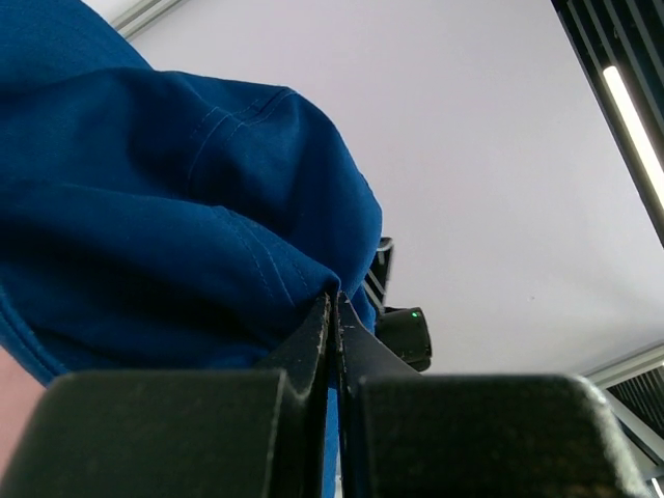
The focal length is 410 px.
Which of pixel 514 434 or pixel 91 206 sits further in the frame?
pixel 91 206

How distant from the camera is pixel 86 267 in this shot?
0.466 feet

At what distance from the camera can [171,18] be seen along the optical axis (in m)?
0.767

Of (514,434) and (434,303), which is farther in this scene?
(434,303)

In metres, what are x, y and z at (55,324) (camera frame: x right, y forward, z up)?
(-0.096, 0.138, -0.025)

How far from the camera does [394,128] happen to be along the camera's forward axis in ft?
2.506

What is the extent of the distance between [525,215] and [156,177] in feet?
2.425

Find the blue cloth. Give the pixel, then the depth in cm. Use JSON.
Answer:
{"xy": [157, 229], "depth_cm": 13.9}

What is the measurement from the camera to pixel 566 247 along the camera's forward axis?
0.771m

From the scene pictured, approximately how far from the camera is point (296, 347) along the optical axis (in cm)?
9.5

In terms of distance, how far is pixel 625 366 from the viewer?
2.574ft

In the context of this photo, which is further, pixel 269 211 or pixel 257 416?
pixel 269 211

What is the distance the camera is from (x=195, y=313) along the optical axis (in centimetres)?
14.9

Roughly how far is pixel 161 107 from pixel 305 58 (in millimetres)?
655

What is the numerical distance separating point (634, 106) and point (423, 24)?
2.333 m

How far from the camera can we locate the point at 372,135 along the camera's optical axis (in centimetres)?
77.0

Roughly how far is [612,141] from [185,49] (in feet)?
2.693

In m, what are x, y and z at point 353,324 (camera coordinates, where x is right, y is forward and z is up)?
(0.005, 0.111, -0.020)
